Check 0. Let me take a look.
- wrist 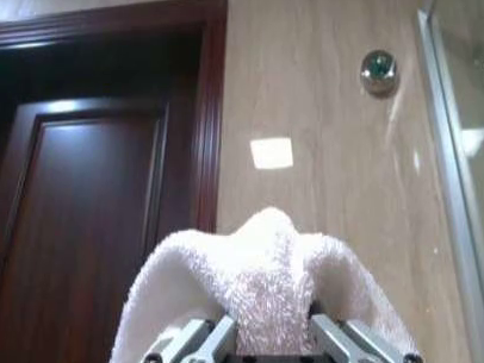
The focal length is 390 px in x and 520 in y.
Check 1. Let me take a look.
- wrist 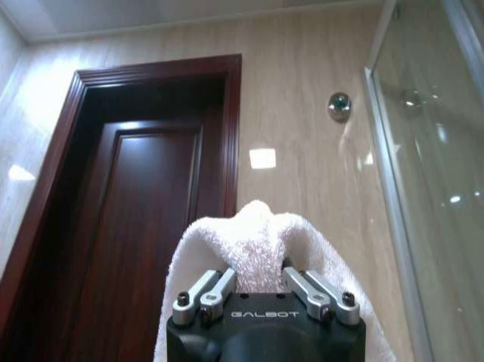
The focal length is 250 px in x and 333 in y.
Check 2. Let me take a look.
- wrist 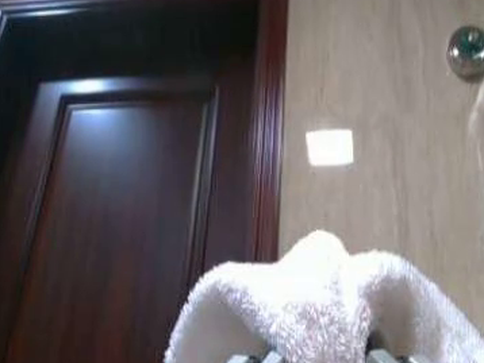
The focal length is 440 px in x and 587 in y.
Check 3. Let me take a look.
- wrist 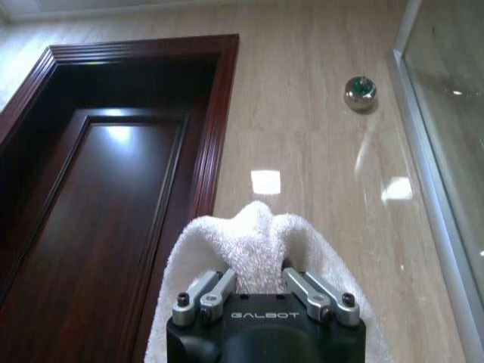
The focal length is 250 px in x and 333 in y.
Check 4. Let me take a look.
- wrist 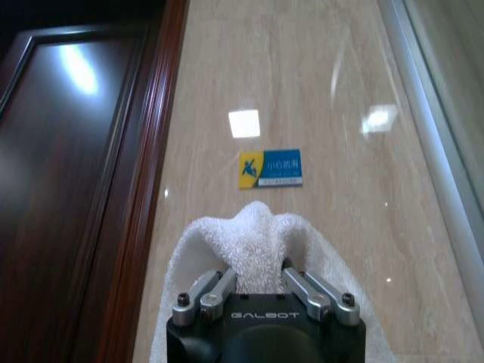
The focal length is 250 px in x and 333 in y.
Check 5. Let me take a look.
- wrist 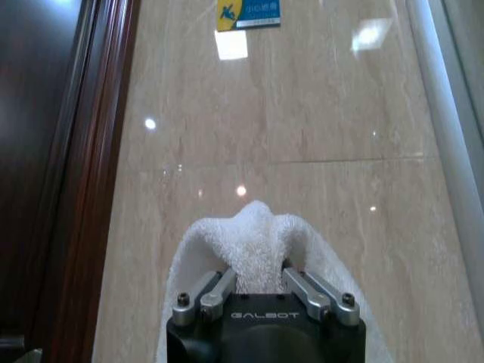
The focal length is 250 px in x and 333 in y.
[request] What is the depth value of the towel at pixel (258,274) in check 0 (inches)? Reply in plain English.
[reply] Depth: 7.1 inches.
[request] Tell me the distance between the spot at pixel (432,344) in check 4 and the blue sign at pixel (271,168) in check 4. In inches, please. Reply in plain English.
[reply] It comes to 12.4 inches.
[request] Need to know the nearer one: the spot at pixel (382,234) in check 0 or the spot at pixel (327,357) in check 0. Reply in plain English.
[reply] The nearer one is the spot at pixel (327,357) in check 0.
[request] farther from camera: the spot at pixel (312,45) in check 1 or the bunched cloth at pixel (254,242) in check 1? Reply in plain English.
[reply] It would be the spot at pixel (312,45) in check 1.
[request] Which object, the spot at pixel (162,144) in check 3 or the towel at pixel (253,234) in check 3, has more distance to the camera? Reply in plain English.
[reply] It would be the spot at pixel (162,144) in check 3.
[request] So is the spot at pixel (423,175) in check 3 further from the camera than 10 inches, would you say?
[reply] Yes
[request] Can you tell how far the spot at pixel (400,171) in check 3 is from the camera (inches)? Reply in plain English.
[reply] About 24.4 inches.
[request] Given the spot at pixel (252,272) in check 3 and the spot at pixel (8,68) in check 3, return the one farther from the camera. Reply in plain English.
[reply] It's the spot at pixel (8,68) in check 3.
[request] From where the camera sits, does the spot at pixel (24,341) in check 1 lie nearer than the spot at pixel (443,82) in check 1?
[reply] No
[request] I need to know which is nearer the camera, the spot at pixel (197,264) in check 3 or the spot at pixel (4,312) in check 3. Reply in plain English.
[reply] Going with the spot at pixel (197,264) in check 3.
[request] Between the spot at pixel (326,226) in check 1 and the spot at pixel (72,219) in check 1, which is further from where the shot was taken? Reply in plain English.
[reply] The spot at pixel (72,219) in check 1 is the farther one.
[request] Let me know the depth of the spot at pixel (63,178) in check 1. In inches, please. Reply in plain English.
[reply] About 40.5 inches from the camera.
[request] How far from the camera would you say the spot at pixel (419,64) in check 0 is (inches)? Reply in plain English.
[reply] Depth: 38.8 inches.
